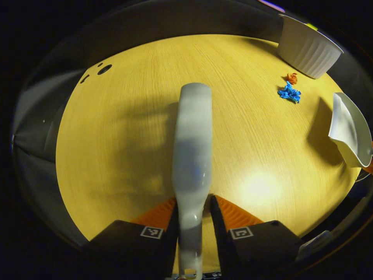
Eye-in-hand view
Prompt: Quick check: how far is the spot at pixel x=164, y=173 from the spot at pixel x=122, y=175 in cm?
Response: They're about 6.5 centimeters apart.

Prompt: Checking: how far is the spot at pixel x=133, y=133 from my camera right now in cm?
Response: The depth is 17.3 centimeters.

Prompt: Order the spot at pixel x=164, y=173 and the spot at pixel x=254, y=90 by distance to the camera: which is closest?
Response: Closer: the spot at pixel x=164, y=173

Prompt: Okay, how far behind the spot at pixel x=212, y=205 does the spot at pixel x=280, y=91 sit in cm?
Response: Roughly 5.8 centimeters farther from the camera.

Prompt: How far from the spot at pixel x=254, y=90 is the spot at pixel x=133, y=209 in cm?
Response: Somewhere around 28.6 centimeters.

